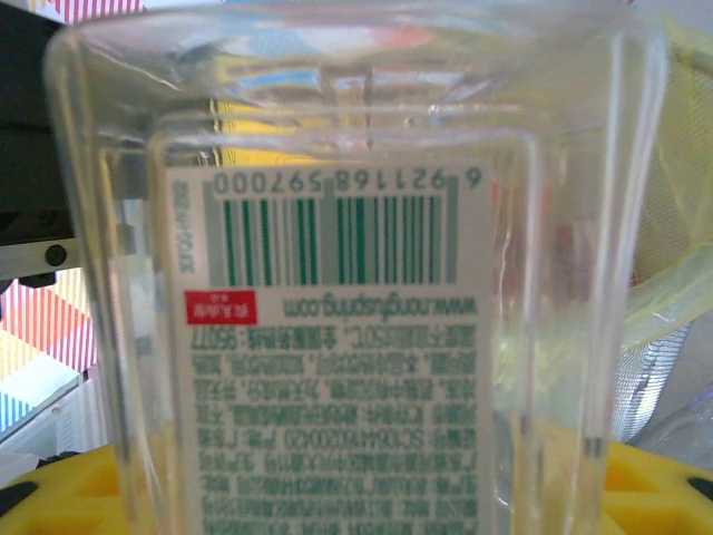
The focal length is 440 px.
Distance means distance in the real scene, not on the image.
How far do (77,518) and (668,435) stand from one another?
449 millimetres

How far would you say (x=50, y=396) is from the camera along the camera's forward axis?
721 millimetres

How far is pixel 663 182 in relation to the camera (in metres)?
0.270

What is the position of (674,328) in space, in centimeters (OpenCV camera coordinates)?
(13.0, 2.4, 17.4)

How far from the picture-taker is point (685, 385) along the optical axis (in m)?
0.386

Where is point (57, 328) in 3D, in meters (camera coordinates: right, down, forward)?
(-0.454, 0.092, 0.670)

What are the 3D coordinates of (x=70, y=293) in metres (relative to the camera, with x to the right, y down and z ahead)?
(-0.422, 0.038, 0.653)

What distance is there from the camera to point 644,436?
37.2 cm

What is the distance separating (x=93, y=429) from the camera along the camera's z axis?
2.086ft

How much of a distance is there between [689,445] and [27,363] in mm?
842

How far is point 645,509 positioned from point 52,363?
0.831 metres

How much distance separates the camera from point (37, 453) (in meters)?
0.660

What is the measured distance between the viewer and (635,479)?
0.203ft

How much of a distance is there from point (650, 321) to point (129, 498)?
0.181m

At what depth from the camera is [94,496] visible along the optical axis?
0.198 ft

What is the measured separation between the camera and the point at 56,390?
0.723 m
